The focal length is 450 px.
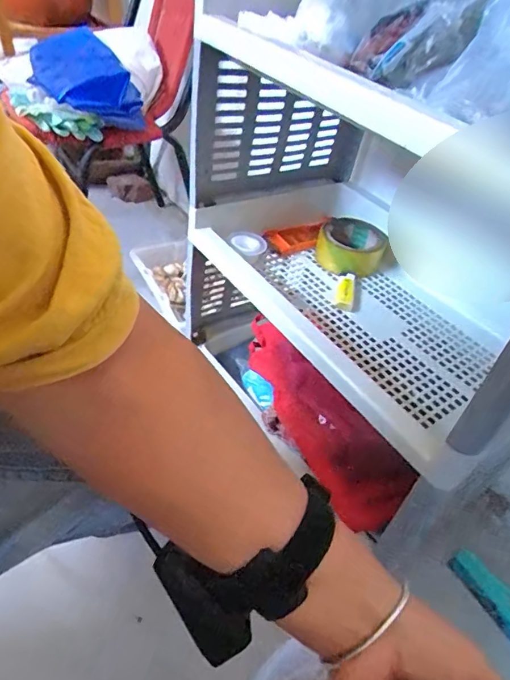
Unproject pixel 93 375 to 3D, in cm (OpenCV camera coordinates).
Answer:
(-7.6, 1.7, 21.4)

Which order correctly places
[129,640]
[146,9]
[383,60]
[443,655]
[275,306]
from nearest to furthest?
[443,655], [383,60], [275,306], [129,640], [146,9]

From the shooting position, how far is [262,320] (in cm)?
71.3

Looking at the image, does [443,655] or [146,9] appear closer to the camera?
[443,655]

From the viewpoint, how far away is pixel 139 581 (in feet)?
1.962

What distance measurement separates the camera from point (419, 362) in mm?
539

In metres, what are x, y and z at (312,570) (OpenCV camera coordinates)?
(0.030, 0.123, 0.240)

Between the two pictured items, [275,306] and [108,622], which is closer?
[275,306]

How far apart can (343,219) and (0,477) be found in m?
0.586

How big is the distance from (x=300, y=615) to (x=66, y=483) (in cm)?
15.3

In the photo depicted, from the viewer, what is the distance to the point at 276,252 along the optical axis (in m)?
0.653

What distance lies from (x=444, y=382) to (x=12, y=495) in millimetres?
444

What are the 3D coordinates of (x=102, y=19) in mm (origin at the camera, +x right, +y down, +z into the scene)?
(-426, -897, 1262)

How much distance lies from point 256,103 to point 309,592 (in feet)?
1.719

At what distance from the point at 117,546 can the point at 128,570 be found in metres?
0.034

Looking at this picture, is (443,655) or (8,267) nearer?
(8,267)

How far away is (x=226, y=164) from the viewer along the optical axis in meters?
0.598

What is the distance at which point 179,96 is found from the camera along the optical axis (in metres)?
0.937

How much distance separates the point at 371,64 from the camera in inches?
16.90

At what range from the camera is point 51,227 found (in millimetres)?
177

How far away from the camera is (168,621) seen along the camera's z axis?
579 millimetres

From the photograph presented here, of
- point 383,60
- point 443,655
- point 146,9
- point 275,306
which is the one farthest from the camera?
point 146,9

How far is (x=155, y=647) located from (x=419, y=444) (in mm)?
434
